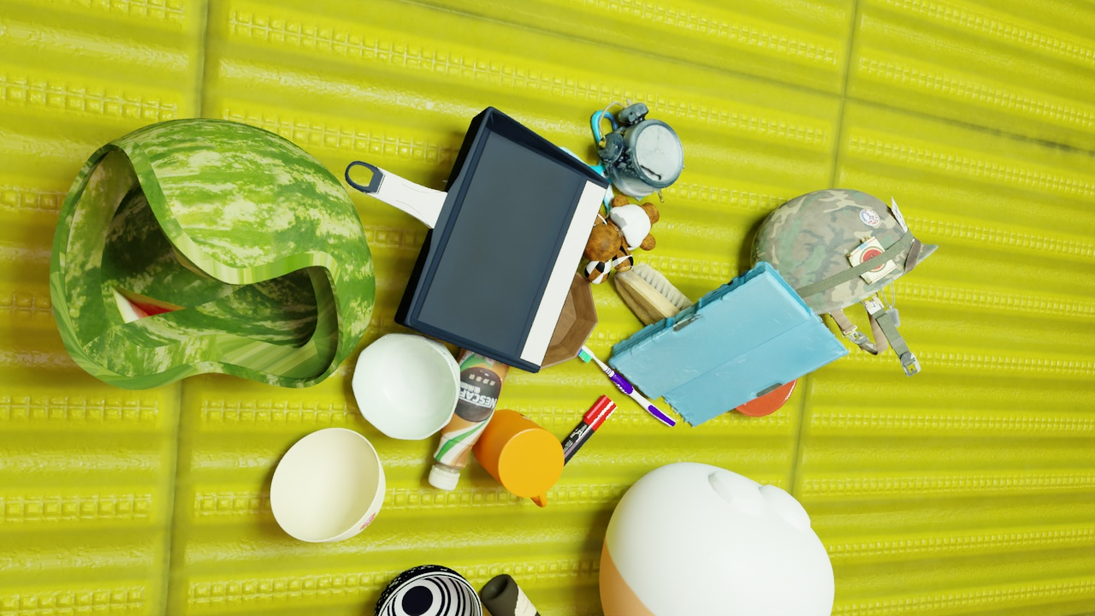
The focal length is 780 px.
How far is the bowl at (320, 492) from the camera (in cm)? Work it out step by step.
Edges: (270, 486), (385, 486)
Real size parallel to the image plane ≈ 12.2 cm
Apparent size = 385 - 270 = 115 px
Depth = focal length * real size / apparent size = 780 * 12.2 / 115 = 82.7 cm
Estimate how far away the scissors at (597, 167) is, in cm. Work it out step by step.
Edges: (560, 146), (607, 210)
Real size parallel to the image plane ≈ 9.5 cm
Apparent size = sqrt((607 - 560)^2 + (210 - 146)^2) = 79 px
Depth = focal length * real size / apparent size = 780 * 9.5 / 79 = 93.8 cm
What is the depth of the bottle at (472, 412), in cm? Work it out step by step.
Edges: (486, 357), (440, 490)
Real size parallel to the image plane ≈ 15.9 cm
Apparent size = sqrt((486 - 440)^2 + (490 - 357)^2) = 141 px
Depth = focal length * real size / apparent size = 780 * 15.9 / 141 = 88.0 cm
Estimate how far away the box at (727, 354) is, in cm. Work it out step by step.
Edges: (641, 392), (803, 300)
Real size parallel to the image plane ≈ 22.4 cm
Apparent size = sqrt((803 - 641)^2 + (392 - 300)^2) = 186 px
Depth = focal length * real size / apparent size = 780 * 22.4 / 186 = 93.9 cm
